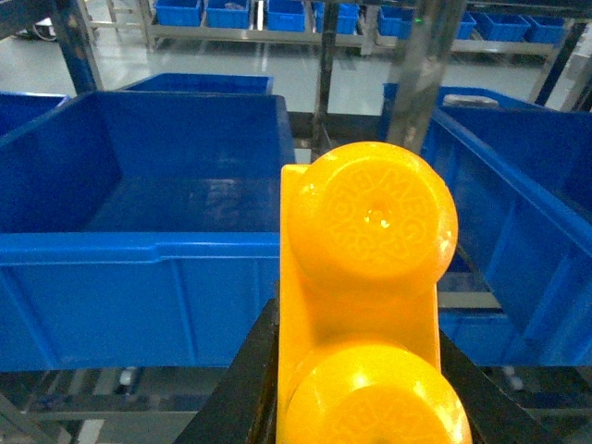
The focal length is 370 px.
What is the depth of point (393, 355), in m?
0.062
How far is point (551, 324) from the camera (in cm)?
38.9
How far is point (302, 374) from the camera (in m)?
0.065
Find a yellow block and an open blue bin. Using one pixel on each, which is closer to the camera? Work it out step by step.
Yellow block: pixel (370, 241), depth ≈ 6.0 cm
Open blue bin: pixel (138, 248), depth ≈ 27.6 cm
Comparison: 6.0 < 27.6
Closer to the camera: yellow block
